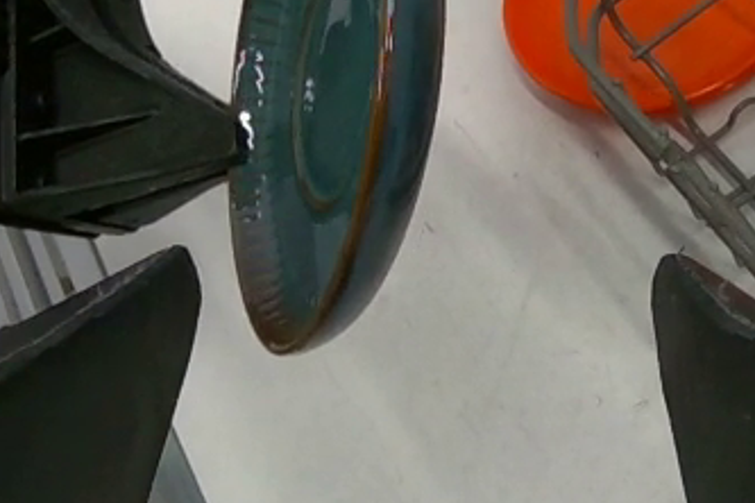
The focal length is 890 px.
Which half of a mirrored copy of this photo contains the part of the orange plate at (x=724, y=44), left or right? left
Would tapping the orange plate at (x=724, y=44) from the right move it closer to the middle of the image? yes
